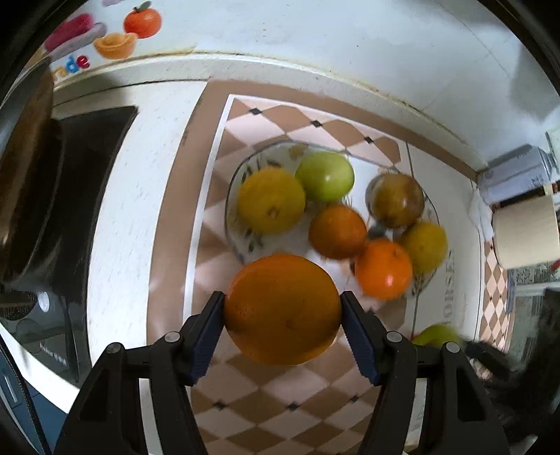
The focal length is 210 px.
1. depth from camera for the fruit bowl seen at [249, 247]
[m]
0.195
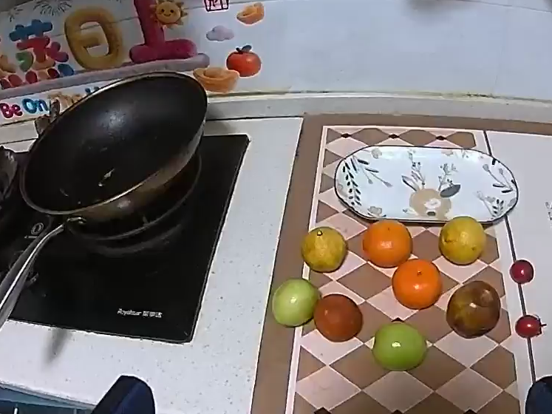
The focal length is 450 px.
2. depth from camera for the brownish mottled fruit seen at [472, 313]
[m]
0.495
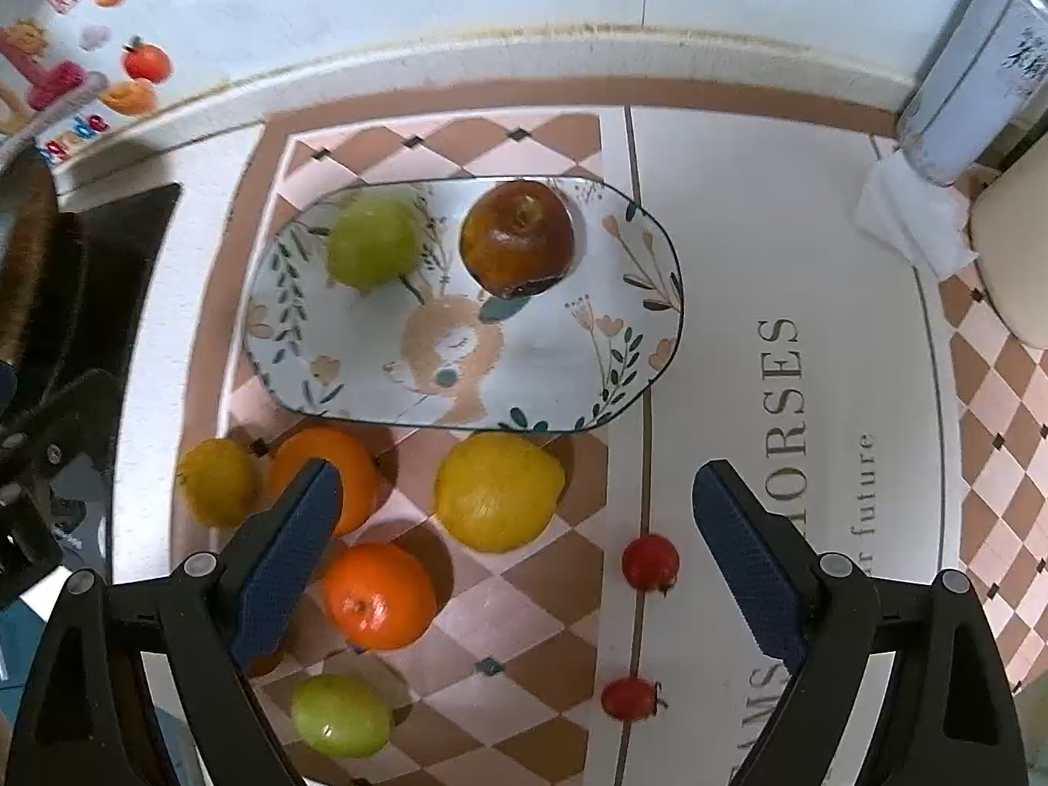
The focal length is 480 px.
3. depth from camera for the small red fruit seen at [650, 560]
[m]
0.218
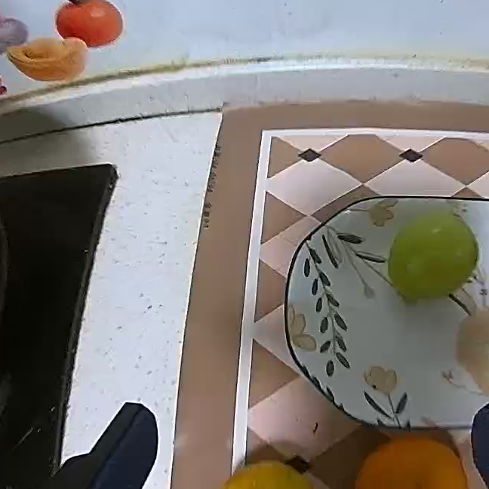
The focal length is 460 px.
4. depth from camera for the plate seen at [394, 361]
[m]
0.289
